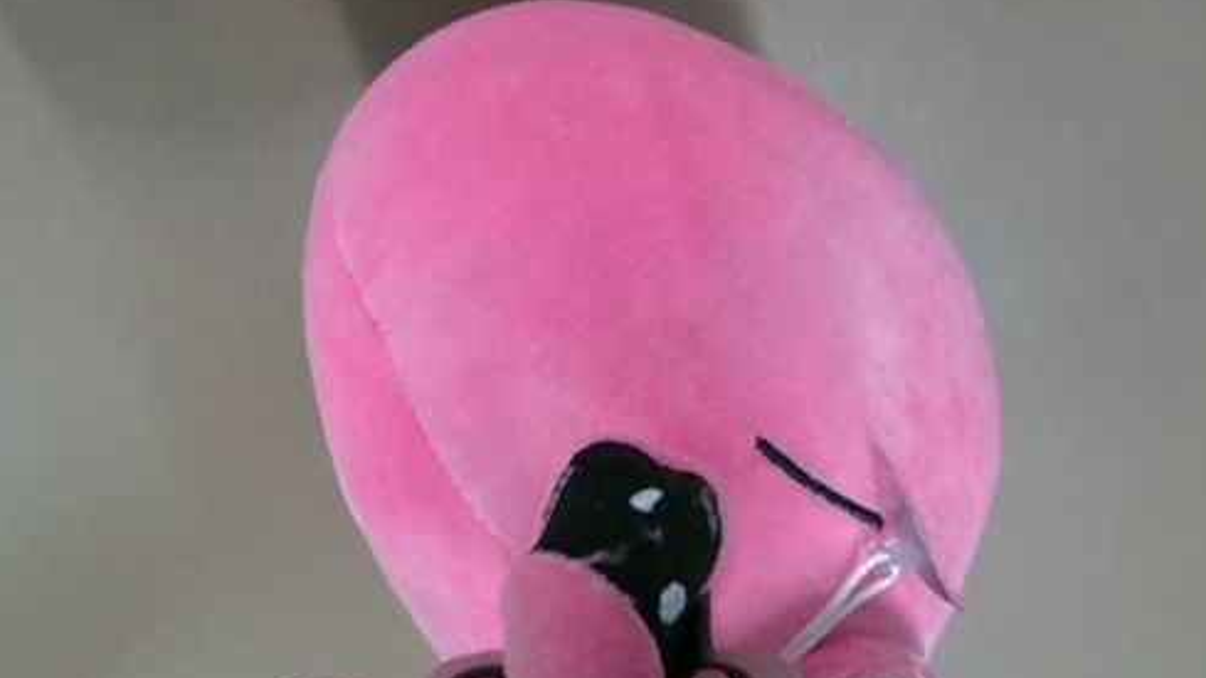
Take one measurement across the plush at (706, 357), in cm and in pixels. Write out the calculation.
Actual size ~ 15.1 cm
Opposite edges: (358, 524), (947, 242)
Size in the image = sqrt((947 - 358)**2 + (524 - 242)**2) = 653 px
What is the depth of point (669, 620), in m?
0.135
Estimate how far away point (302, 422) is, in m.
0.482
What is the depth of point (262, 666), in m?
0.529
